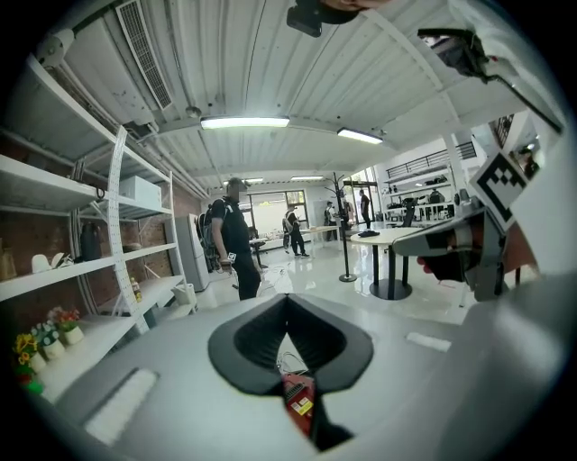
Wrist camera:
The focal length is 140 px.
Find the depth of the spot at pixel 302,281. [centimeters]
216.4

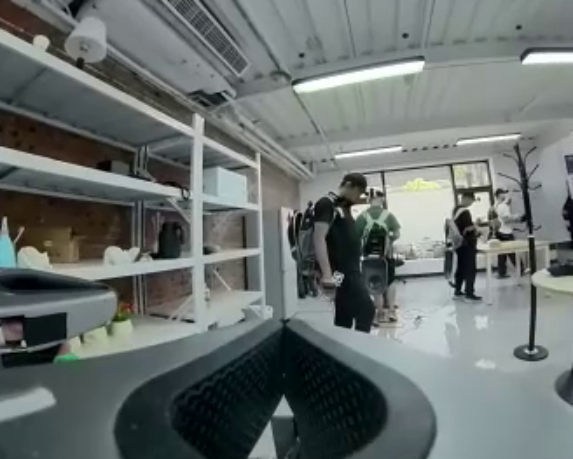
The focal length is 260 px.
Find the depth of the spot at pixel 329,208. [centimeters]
180.5

